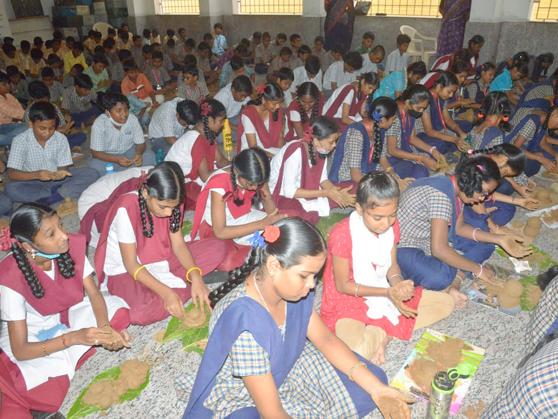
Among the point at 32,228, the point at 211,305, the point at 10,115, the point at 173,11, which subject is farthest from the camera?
the point at 173,11

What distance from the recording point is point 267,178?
8.99ft

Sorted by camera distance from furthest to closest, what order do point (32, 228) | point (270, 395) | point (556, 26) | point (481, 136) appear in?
point (556, 26) → point (481, 136) → point (32, 228) → point (270, 395)

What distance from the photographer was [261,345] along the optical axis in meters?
1.45

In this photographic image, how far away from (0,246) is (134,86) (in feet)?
16.0

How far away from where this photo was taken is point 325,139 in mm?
3178

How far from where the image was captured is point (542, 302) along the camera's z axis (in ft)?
5.98

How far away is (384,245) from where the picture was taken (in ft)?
7.48

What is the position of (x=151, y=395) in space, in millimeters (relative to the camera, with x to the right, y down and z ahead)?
(-629, 921, 2141)

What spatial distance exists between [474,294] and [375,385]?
135 centimetres

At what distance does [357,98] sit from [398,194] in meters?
3.49

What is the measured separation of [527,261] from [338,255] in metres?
1.70

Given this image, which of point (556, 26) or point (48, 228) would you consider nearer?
point (48, 228)

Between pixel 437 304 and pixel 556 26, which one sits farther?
pixel 556 26

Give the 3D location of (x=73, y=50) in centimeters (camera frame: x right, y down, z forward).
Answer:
(-379, -294, 800)

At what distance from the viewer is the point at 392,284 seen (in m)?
2.34

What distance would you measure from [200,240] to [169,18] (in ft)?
37.9

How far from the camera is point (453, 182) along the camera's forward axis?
101 inches

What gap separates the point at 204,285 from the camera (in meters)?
2.56

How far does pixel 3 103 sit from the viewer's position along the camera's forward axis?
17.1 feet

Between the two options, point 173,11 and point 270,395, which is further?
point 173,11

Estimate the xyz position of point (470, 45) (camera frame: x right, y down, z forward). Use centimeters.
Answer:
(321, -274, 725)

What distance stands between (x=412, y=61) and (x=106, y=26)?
857 centimetres
